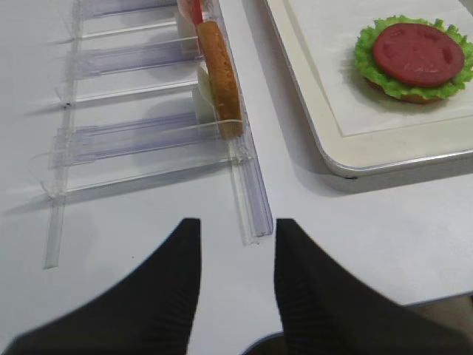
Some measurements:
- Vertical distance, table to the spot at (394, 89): 21mm
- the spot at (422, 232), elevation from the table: 0mm
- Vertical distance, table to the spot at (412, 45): 31mm
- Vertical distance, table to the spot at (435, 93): 22mm
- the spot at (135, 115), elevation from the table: 0mm
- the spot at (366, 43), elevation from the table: 24mm
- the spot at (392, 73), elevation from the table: 28mm
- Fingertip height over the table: 161mm
